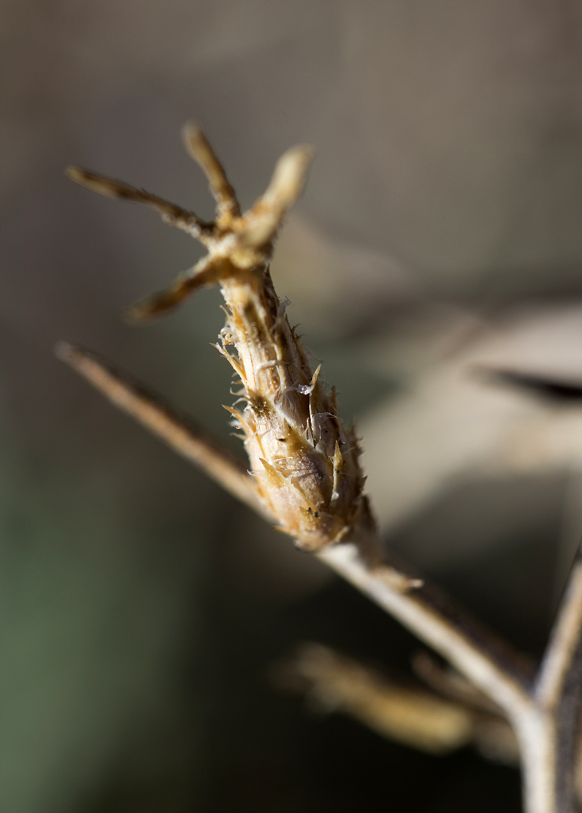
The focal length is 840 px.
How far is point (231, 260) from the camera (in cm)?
2.3
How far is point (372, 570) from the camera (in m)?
0.028
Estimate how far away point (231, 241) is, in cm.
2.2
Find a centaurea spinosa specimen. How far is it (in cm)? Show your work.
Position in the image: (266, 357)
Opposite edges: (185, 129), (334, 542)
Span in the image = √((334 − 185)² + (542 − 129)²) = 439 px
Real span ≈ 1.2 cm
Distance = focal length × real span / span in the image = 840 × 1.2 / 439 = 2.3 cm
